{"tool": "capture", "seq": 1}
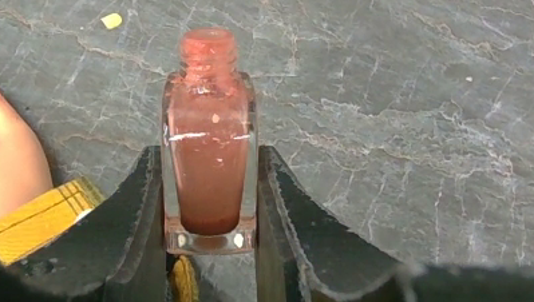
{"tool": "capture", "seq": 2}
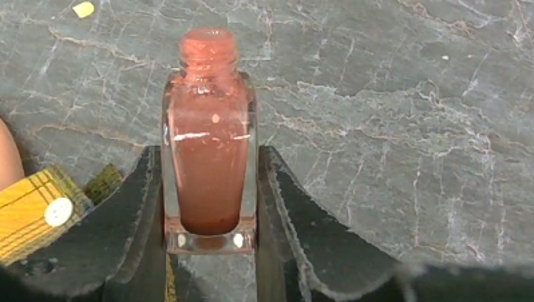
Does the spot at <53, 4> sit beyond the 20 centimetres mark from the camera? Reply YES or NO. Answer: YES
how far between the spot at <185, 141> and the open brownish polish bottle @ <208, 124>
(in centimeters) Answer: Approximately 0.6 centimetres
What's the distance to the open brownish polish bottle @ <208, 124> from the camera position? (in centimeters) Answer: Approximately 11.7 centimetres
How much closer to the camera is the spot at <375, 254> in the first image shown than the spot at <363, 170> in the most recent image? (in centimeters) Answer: 19.5 centimetres
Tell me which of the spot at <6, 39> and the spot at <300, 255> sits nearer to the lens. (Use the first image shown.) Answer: The spot at <300, 255>
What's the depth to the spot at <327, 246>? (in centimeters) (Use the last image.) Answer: Approximately 8.8 centimetres
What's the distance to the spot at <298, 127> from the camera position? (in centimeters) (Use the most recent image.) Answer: Approximately 29.4 centimetres
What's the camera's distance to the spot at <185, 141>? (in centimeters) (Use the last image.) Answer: Approximately 11.7 centimetres
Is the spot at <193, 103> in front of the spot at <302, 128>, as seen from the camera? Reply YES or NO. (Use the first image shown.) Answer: YES
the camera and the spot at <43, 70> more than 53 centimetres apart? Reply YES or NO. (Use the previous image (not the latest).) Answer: NO
